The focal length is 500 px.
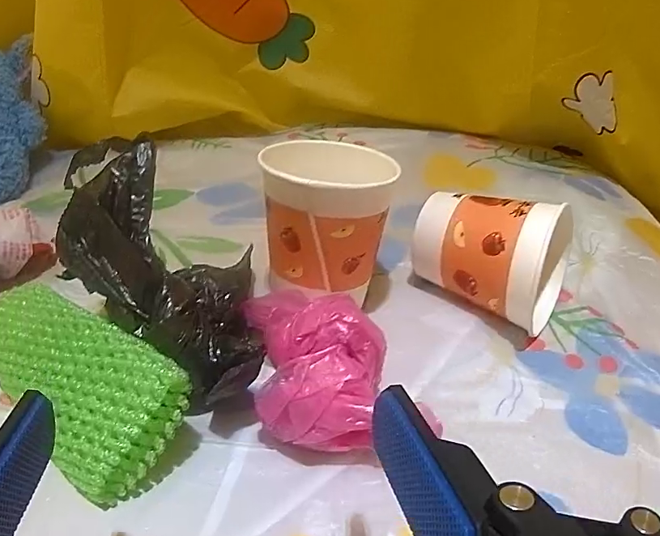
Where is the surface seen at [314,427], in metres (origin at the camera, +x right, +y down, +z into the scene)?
(-0.004, 0.058, 0.176)

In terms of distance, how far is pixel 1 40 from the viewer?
0.403m

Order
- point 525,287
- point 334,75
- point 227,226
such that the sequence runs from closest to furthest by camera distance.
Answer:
point 525,287 < point 227,226 < point 334,75

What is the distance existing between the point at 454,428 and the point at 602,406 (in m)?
0.084

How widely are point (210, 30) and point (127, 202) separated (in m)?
0.316

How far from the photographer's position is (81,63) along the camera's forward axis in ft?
1.199

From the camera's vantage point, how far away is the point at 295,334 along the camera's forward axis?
186 millimetres

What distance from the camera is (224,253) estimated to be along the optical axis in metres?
0.317

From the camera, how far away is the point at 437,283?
285 mm

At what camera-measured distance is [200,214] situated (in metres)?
0.357

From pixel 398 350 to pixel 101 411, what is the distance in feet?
0.478

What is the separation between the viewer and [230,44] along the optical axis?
45.3 cm

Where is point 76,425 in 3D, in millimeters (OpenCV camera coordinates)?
(-91, 59, 161)

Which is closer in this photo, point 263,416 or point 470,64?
point 263,416

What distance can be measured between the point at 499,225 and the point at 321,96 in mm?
278

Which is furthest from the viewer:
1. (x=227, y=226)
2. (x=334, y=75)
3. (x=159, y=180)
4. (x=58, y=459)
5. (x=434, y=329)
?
(x=334, y=75)

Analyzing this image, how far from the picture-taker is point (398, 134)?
1.469 feet

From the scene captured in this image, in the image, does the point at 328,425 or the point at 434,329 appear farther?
the point at 434,329

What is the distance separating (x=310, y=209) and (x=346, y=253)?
0.096ft

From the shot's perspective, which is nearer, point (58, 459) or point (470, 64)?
point (58, 459)

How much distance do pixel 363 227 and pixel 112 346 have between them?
0.123 m

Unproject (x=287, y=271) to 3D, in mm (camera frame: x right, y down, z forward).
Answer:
(-21, 2, 249)

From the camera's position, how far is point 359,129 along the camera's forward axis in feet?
1.498
